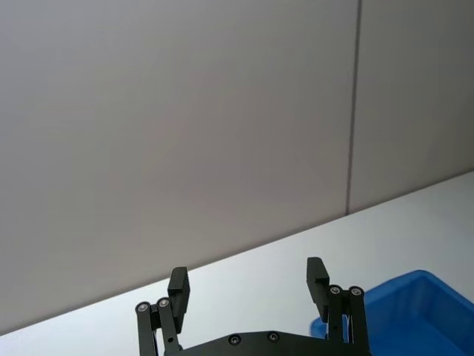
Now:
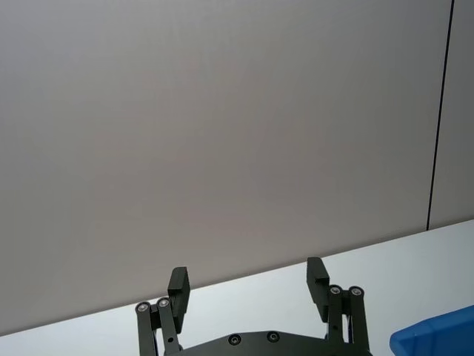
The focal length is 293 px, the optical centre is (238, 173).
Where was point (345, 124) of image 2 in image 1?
[267, 117]
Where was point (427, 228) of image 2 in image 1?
[348, 212]
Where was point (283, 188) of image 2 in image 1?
[208, 183]
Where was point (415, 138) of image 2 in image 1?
[333, 129]
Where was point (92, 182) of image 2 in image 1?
out of view
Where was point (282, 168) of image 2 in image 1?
[206, 162]
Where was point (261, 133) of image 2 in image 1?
[180, 126]
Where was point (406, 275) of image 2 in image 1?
[328, 260]
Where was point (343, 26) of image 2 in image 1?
[261, 15]
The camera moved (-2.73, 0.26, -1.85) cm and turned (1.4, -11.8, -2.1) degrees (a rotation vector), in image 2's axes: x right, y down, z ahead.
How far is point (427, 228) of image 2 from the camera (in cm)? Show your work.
In image 1: (348, 212)
Lens distortion: small
With the camera's turn undone = (348, 212) rotated by (-1.4, 11.8, 2.1) degrees = (423, 230)
Disparity in x = 423 - 427 = -4 px, too small to triangulate
Depth ~ 58.5 cm
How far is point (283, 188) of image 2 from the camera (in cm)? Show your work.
In image 1: (208, 183)
Lens distortion: small
With the camera's turn undone = (208, 183) rotated by (-1.4, 11.8, 2.1) degrees = (268, 190)
Disparity in x = 268 - 283 = -15 px
Pixels from centre = 268 - 238 = 30 px
Depth = (focal length * move right - pixels from centre * move ahead) / disparity = (293 * (-2.73) - 30 * (-1.85)) / (-15) = (-799.89 - (-55.5)) / (-15) = -744.39 / (-15) = 49.6 cm
